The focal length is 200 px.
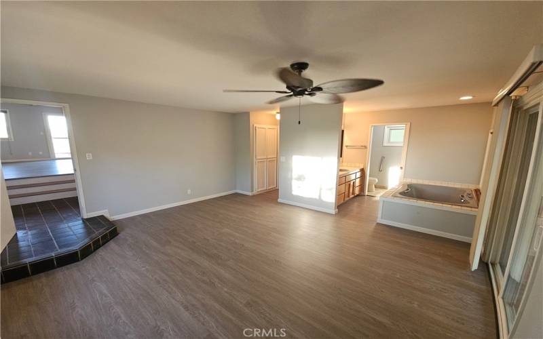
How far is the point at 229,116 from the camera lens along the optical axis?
565 cm

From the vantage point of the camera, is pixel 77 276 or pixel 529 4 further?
pixel 77 276

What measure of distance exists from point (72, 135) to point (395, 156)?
7.76 metres

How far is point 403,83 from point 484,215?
6.08 ft

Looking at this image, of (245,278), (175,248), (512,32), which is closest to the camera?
(512,32)

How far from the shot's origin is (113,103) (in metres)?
3.69

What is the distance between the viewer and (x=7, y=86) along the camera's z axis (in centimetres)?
283

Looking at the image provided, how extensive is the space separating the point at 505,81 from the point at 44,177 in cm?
837

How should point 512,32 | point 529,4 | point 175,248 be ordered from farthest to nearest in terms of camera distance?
1. point 175,248
2. point 512,32
3. point 529,4

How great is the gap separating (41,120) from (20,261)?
8075 millimetres

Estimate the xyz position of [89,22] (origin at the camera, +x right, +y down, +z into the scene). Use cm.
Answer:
(-118, -96, 128)

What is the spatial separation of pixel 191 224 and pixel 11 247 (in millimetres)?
2222

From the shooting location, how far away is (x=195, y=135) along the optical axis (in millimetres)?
4938

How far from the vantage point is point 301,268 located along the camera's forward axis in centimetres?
246

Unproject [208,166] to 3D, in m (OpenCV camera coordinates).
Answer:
(-1.70, -0.08, 5.34)

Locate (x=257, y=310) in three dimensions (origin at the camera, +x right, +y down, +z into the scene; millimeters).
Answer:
(-132, 1335, 1866)

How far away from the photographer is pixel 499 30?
1.31 metres

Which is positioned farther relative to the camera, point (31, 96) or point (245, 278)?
point (31, 96)

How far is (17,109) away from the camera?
6.77 m

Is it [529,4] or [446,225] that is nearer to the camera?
[529,4]

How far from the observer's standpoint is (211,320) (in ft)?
5.79

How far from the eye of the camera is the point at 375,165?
6.57m

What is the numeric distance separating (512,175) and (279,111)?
4104 millimetres
